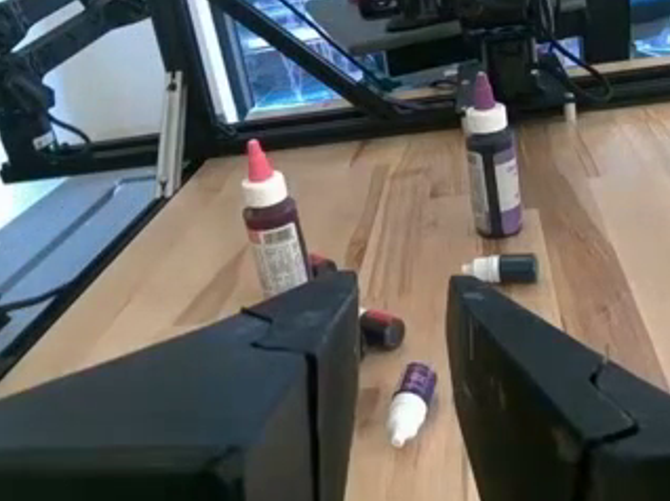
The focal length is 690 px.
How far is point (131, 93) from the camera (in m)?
3.561
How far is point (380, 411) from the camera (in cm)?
35.1
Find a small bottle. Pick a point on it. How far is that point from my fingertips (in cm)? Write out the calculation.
Where the fingertips would meet: pixel (414, 304), depth ≈ 10.9 cm
Small bottle: pixel (270, 205), depth ≈ 42.3 cm
Forward = object depth - fingertip depth = 42.3 - 10.9 = 31.4 cm
Right of the fingertips ≈ -5.8 cm
Down from the fingertips ≈ -0.8 cm
Total distance = sqrt(forward^2 + right^2 + down^2) = sqrt(31.4^2 + (-5.8)^2 + (-0.8)^2) = 31.9 cm
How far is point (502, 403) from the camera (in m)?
0.079
